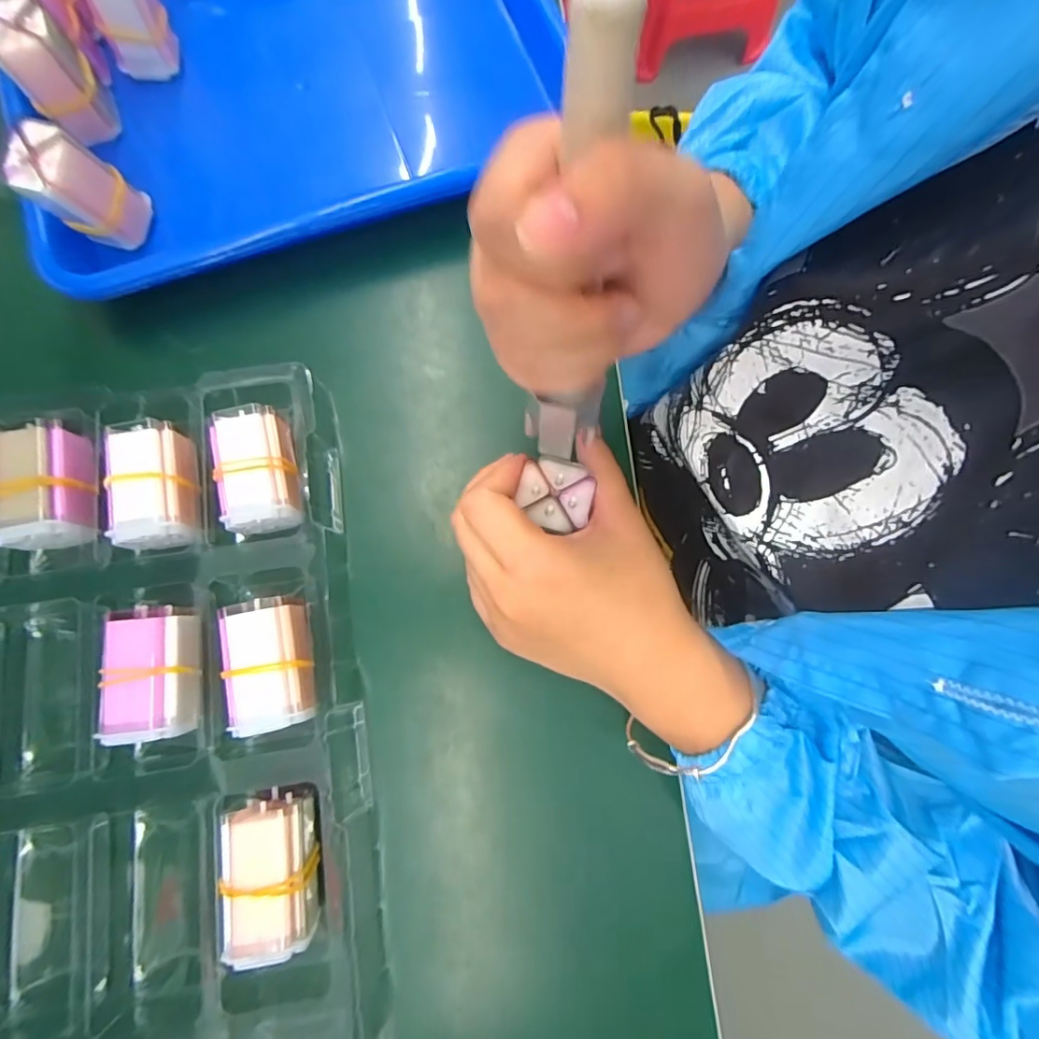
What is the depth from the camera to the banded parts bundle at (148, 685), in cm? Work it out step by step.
Edge pixels: (148, 606), (148, 742)
True size across the view: about 6.5 cm
Size in pixels = 742 - 606 = 136 px
Focal length: about 540 px
Depth = focal length * true size / size in pixels = 540 * 6.5 / 136 = 25.8 cm
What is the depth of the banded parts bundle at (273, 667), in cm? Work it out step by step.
Edge pixels: (266, 598), (266, 734)
True size across the view: about 6.6 cm
Size in pixels = 734 - 598 = 136 px
Depth = focal length * true size / size in pixels = 540 * 6.6 / 136 = 26.2 cm
